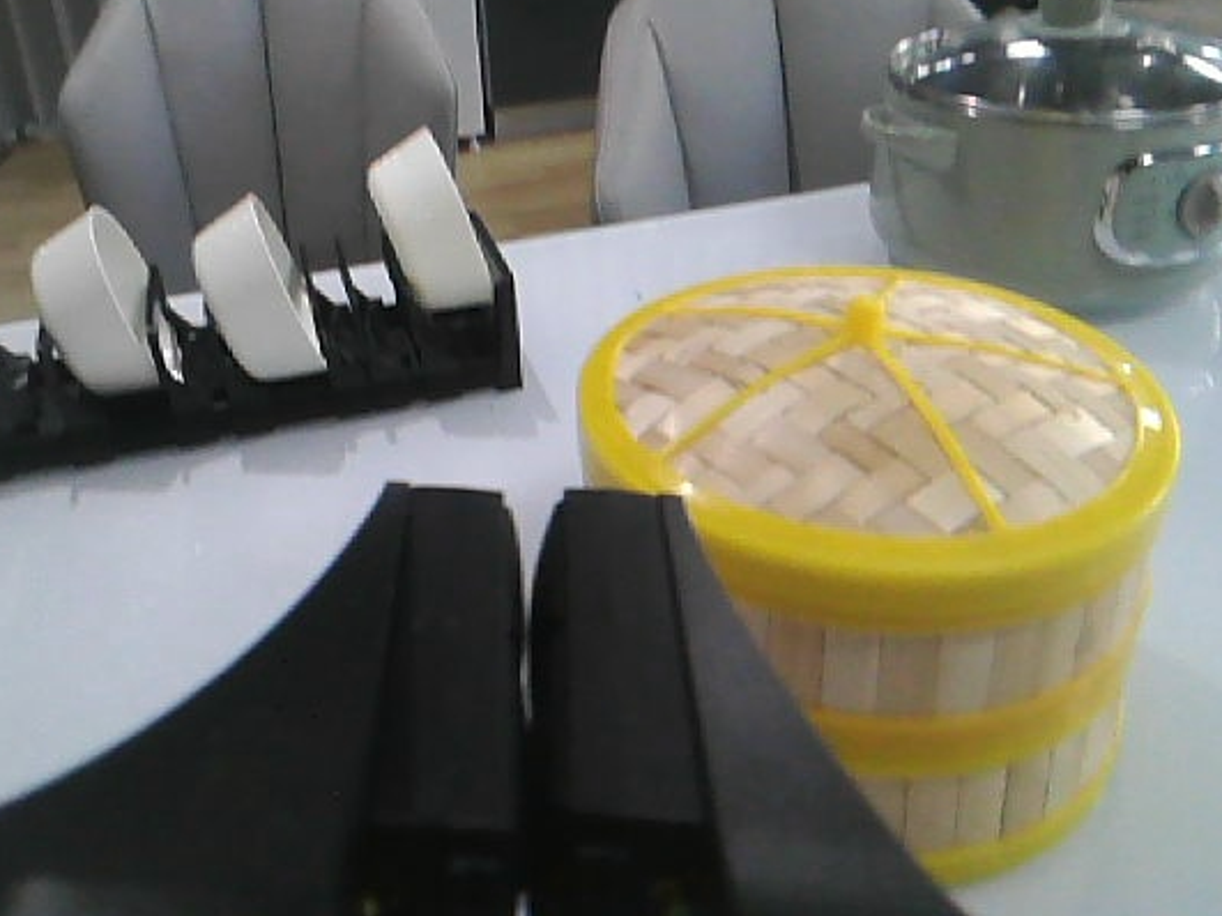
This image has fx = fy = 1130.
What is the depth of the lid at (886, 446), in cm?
39.5
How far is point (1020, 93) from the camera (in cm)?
76.7
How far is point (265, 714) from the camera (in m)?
0.076
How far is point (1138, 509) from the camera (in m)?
0.367
